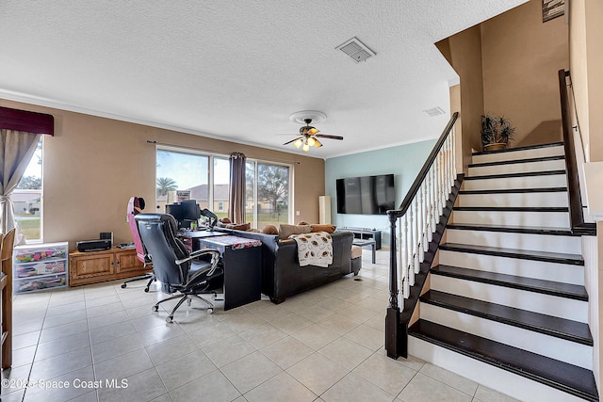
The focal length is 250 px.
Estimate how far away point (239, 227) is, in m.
3.977
